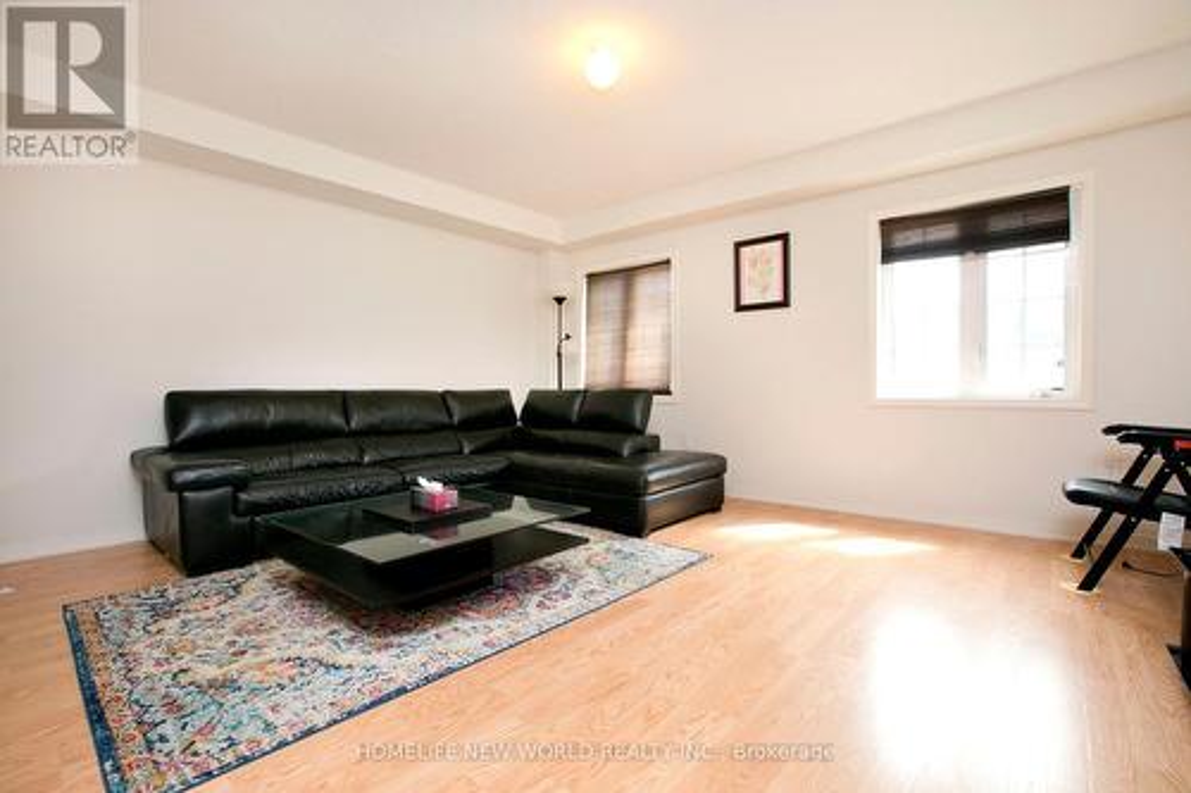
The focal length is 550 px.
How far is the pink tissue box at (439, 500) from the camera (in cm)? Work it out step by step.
Opposite edges: (412, 500), (459, 499)
Actual size ≈ 23.1 cm
Size in pixels = √((459 − 412)² + (500 − 499)²) = 47 px
Depth = focal length × actual size / size in pixels = 550 × 23.1 / 47 = 270.3 cm
